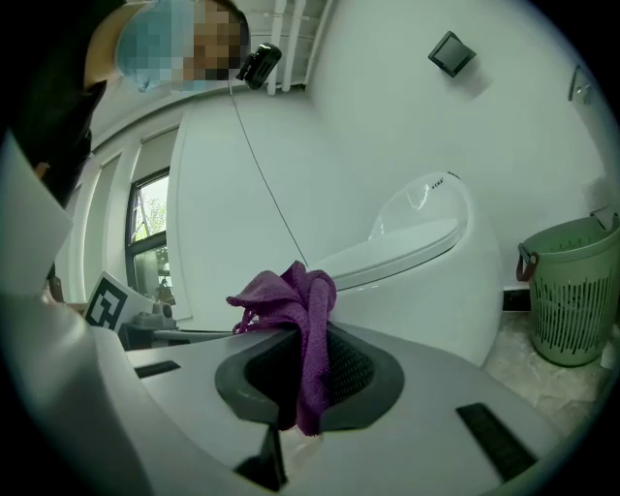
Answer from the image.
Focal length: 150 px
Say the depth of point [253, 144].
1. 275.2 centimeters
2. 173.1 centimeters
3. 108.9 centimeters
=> 3.
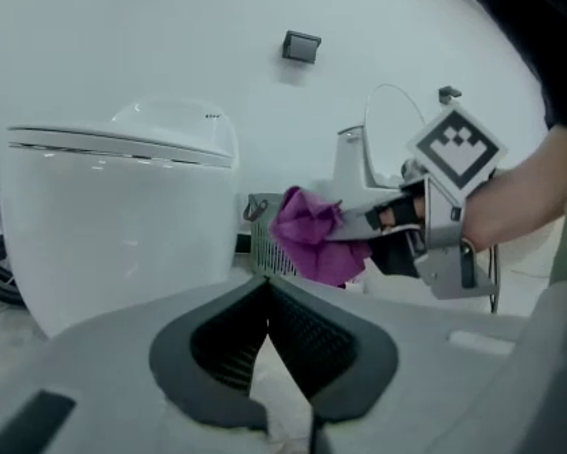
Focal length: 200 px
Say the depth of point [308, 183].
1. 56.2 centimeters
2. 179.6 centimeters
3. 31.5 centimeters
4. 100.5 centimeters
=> 4.
